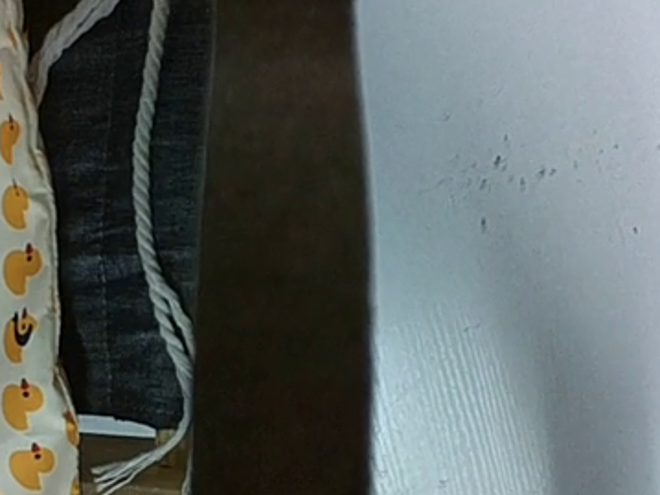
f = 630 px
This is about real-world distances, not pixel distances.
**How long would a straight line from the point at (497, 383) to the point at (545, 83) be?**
16.6 centimeters

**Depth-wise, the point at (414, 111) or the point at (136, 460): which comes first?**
the point at (136, 460)

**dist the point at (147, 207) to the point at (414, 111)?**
16.5 centimeters

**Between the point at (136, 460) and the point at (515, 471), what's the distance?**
23.9 centimeters

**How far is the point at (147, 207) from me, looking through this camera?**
20.8 centimeters

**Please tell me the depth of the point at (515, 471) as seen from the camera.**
34.7 centimeters

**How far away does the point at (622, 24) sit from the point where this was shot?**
32.4 centimeters

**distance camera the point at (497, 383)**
34.0 centimeters

